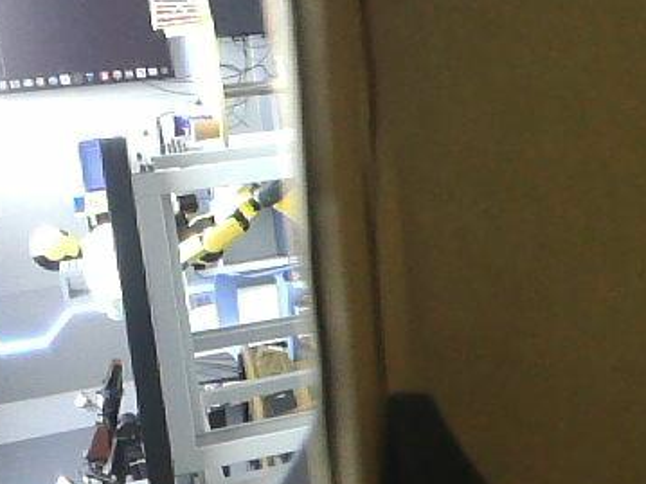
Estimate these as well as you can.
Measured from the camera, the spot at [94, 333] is 587 centimetres away.
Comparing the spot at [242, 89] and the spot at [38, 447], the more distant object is the spot at [38, 447].
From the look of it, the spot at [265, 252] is 524 centimetres from the camera.
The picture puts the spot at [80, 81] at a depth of 544 centimetres.
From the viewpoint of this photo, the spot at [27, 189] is 556 centimetres away.
